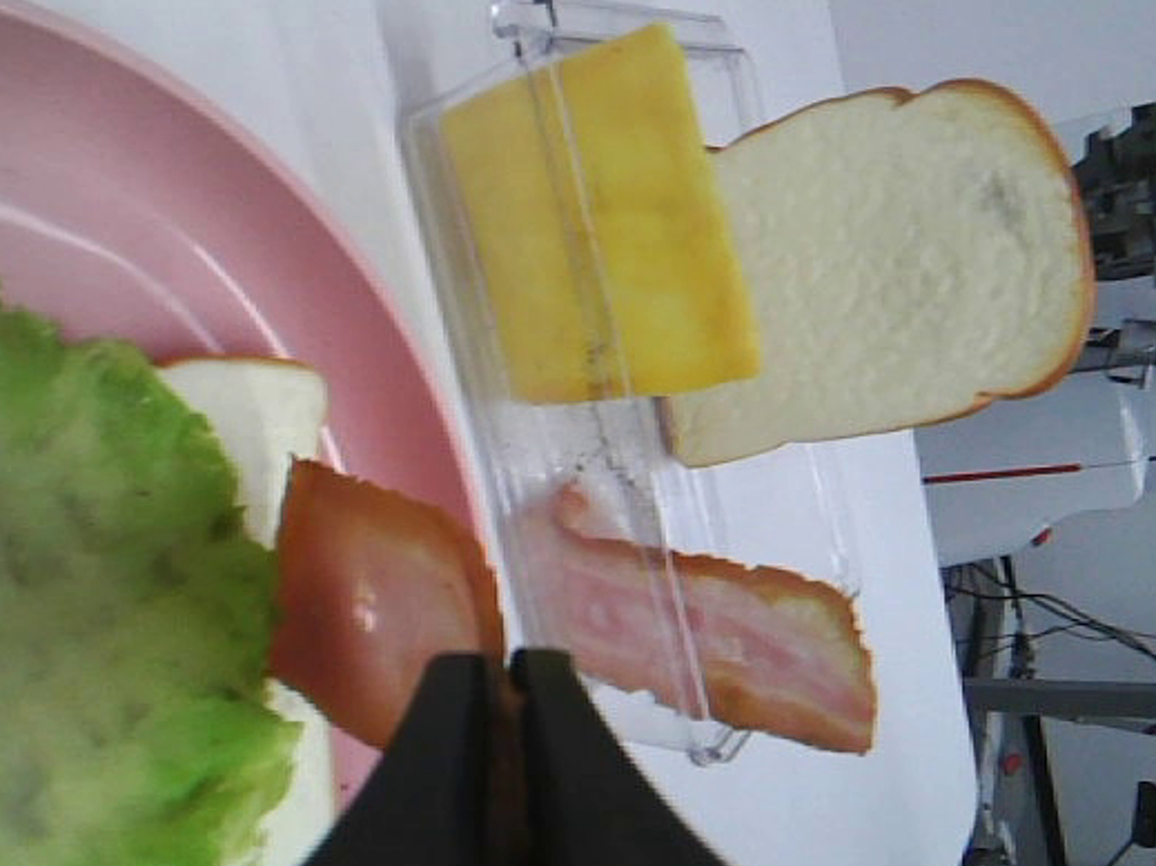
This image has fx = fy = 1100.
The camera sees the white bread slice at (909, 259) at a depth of 32.8 cm.
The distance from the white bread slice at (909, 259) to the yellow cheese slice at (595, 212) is 12.2 cm.
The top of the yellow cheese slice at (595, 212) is 8.1 cm above the table.
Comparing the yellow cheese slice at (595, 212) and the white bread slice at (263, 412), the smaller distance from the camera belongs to the white bread slice.
